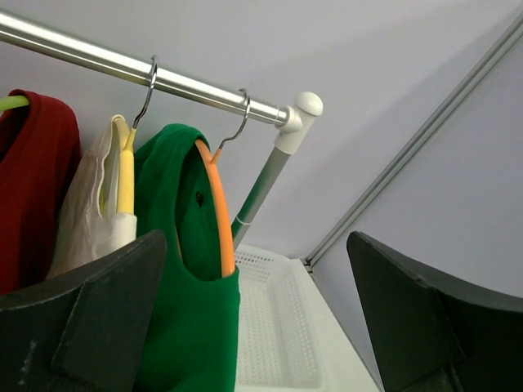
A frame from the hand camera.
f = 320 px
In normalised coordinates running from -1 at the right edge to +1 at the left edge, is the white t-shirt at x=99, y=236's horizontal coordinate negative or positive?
Positive
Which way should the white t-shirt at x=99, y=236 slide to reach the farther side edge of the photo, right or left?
Right
